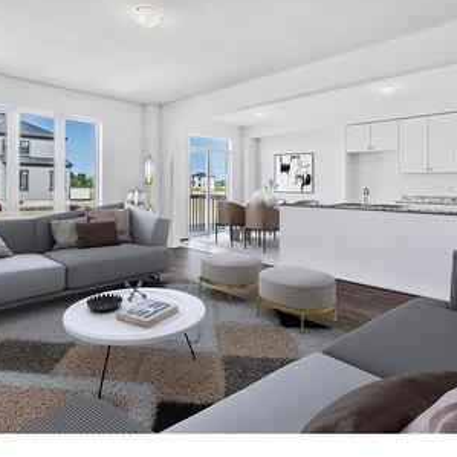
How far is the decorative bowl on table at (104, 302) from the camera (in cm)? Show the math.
Edge pixels: (87, 305), (122, 300)
Physical size ≈ 21.1 cm
Size in pixels = √((122 − 87)² + (305 − 300)²) = 35 px
Focal length ≈ 340 px
Distance from the camera = focal length × physical size / size in pixels = 340 × 21.1 / 35 = 205.0 cm
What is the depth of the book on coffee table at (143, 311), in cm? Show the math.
Edge pixels: (121, 321), (172, 304)
Physical size ≈ 29.2 cm
Size in pixels = √((172 − 121)² + (321 − 304)²) = 54 px
Distance from the camera = focal length × physical size / size in pixels = 340 × 29.2 / 54 = 183.9 cm
